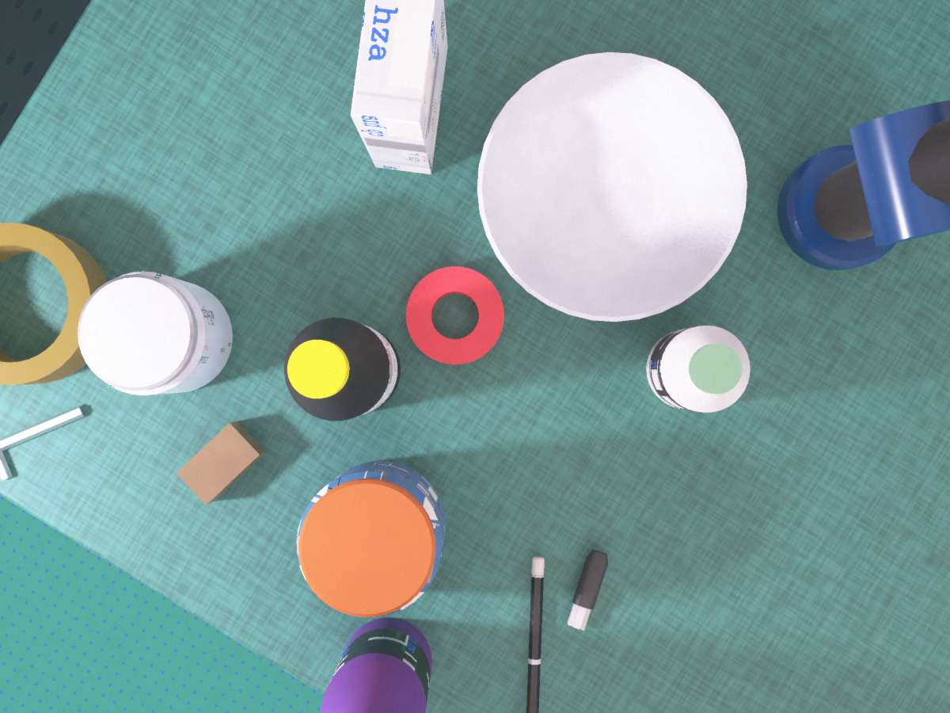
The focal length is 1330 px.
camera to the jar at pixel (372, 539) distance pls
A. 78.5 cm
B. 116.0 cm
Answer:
A
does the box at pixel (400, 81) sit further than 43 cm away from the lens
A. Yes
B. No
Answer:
A
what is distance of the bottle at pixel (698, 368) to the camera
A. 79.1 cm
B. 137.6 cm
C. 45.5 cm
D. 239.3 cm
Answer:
A
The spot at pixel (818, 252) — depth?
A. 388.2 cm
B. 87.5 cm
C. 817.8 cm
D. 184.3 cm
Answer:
B
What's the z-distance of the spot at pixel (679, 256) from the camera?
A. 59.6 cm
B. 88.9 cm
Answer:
B
